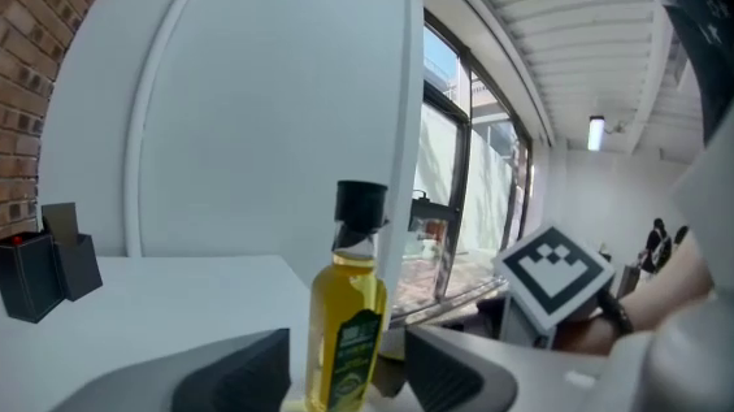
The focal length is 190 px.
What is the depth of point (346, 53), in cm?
54.8
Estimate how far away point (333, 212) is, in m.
0.656
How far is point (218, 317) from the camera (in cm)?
26.1
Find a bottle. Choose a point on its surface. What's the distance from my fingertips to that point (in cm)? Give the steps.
Where the fingertips would meet: pixel (353, 323), depth ≈ 11.0 cm
Bottle: pixel (347, 293), depth ≈ 11.0 cm
Ahead = object depth - fingertip depth = 11.0 - 11.0 = 0.0 cm
Right of the fingertips ≈ -0.4 cm
Down from the fingertips ≈ -1.9 cm
Straight-line distance = sqrt(ahead^2 + right^2 + down^2) = sqrt(0.0^2 + (-0.4)^2 + (-1.9)^2) = 1.9 cm
